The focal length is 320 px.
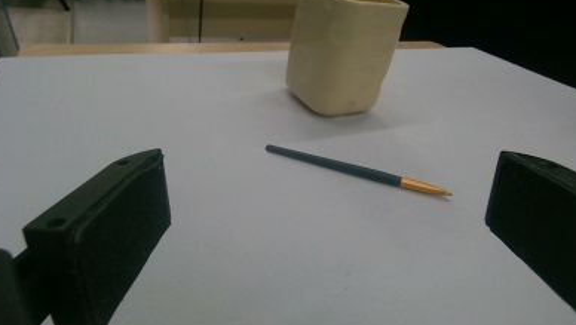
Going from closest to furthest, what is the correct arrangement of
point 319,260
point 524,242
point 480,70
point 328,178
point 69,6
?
point 524,242 → point 319,260 → point 328,178 → point 480,70 → point 69,6

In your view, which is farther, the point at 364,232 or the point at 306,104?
the point at 306,104

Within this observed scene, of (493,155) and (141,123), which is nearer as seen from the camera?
(141,123)

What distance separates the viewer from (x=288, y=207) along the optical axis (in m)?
0.217

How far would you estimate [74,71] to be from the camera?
1.062 feet

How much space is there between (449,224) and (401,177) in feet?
0.158

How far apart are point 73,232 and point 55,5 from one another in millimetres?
3595

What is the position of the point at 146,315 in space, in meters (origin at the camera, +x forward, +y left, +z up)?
(0.148, 0.064, -0.070)

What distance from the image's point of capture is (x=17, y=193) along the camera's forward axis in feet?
0.636

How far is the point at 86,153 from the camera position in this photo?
22.9 centimetres

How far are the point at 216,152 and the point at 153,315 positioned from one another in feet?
0.428

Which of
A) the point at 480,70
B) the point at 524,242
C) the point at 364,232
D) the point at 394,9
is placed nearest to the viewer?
the point at 524,242

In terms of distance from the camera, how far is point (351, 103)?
31.9 centimetres

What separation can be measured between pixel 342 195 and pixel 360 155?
0.060 meters

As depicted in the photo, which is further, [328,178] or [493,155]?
[493,155]

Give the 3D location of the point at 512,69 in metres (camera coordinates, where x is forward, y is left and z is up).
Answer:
(0.586, -0.420, 0.175)

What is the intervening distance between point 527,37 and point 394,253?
3.813 feet

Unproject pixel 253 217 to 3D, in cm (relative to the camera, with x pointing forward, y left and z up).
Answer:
(20.5, 2.2, -3.5)

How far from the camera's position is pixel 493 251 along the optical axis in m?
0.212

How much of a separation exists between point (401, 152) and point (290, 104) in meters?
0.121

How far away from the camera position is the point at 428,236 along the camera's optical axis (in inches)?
8.41

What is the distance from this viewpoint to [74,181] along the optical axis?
0.207 m

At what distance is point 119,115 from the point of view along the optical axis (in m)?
0.273
